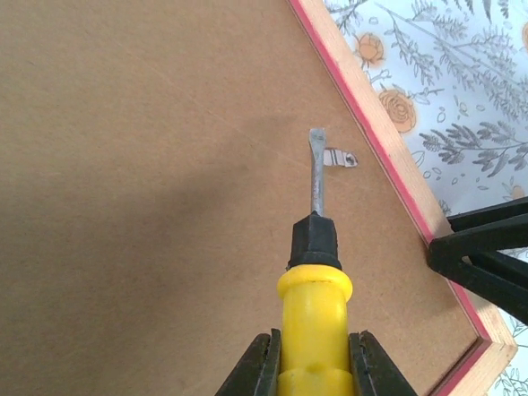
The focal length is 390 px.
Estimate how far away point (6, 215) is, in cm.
12.8
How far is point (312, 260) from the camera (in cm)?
9.6
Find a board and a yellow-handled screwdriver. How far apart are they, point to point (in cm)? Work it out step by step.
Board: at (121, 116), depth ≈ 15.1 cm
Yellow-handled screwdriver: at (329, 384), depth ≈ 6.5 cm
Offset across the image ≈ 10.1 cm
Depth offset = 15.1 − 6.5 = 8.6 cm
Distance = √(offset across the image² + depth offset²) = √(10.1² + 8.6²) = 13.3 cm
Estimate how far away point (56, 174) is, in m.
0.137
